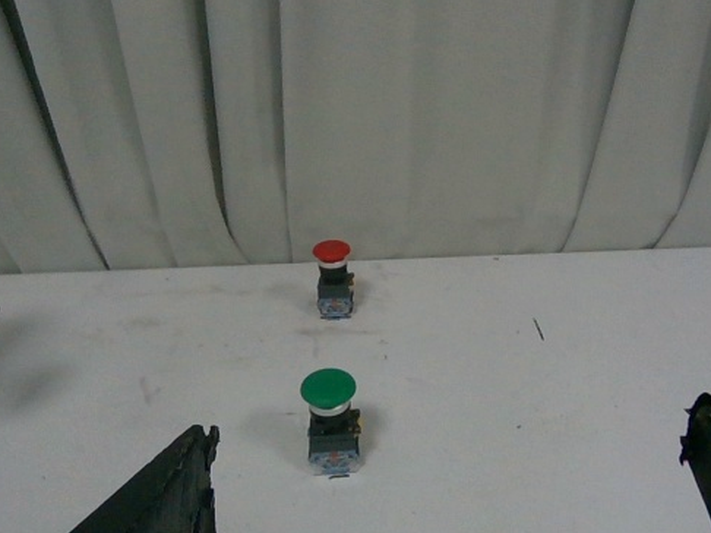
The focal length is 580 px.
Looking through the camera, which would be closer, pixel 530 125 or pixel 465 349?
pixel 465 349

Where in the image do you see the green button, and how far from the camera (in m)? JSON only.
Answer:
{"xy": [328, 437], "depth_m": 0.405}

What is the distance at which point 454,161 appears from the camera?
0.636 meters

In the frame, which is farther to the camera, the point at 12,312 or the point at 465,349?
the point at 12,312

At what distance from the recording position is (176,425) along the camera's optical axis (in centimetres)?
48.1

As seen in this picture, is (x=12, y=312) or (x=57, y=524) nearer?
(x=57, y=524)

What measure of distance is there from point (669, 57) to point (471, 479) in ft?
1.500

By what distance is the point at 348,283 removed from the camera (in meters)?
0.593

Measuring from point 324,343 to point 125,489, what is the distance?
19.42 inches

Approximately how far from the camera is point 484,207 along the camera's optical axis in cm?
66.8

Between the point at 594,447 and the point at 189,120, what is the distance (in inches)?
19.14

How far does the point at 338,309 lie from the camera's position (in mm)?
601

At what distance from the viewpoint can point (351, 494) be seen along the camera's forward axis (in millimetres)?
408

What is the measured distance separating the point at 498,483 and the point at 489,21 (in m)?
0.419

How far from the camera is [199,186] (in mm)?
648

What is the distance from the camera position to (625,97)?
0.594 meters

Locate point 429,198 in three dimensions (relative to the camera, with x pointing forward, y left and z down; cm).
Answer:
(66.1, -8.4, -7.6)

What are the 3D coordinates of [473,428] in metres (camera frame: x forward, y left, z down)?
(0.459, -0.095, 0.130)
